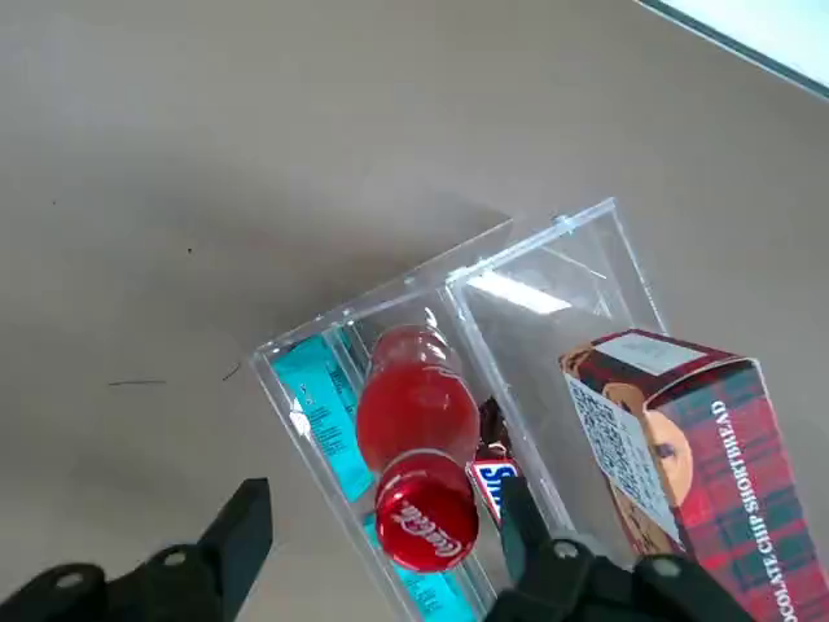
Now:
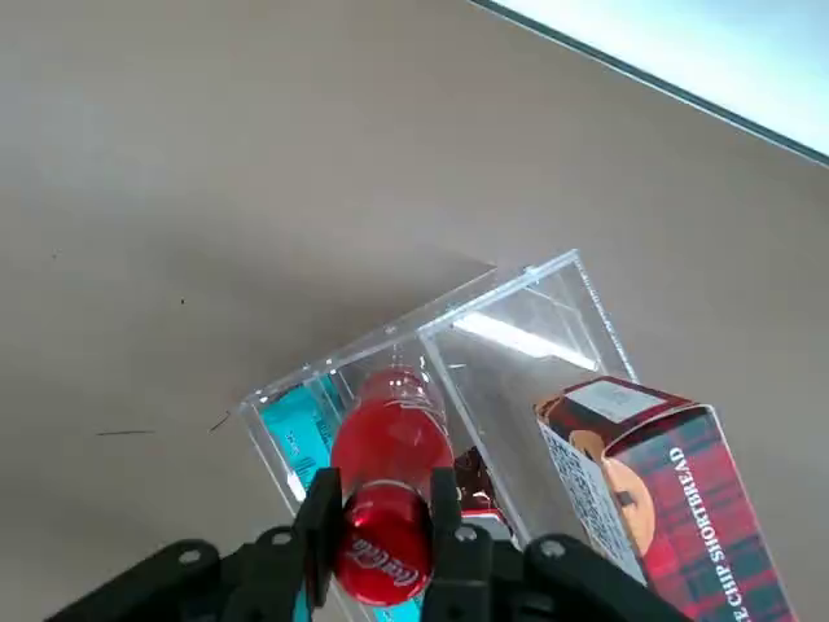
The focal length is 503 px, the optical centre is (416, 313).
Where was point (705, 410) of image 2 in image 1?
[749, 363]
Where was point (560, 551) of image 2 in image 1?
on the gripper
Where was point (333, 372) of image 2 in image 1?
[350, 324]
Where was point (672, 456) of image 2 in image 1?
[714, 409]
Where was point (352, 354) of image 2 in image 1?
[371, 306]
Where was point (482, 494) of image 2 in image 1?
[498, 445]
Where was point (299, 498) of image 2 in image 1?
[315, 448]
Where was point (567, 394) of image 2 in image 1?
[596, 347]
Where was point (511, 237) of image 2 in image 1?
[528, 187]
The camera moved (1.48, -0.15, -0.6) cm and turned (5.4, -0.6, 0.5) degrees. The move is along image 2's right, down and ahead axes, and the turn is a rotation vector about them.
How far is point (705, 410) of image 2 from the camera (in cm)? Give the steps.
Match in image 1: (749, 363)
Lens distortion: small
With the camera's turn undone = (749, 363) rotated by (-5.4, 0.6, -0.5) degrees = (762, 409)
Shift in x = 762 - 705 = 57 px
Pixels from centre = 762 - 416 = 346 px
Depth = (focal length * move right - pixels from centre * move ahead) / shift = (503 * 1.48 - 346 * (-0.6)) / 57 = (744.44 - (-207.6)) / 57 = 952.04 / 57 = 16.7 cm
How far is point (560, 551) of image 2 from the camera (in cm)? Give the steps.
Match in image 1: it moves with the camera, so can't triangulate
Depth by eye ≈ 9.9 cm
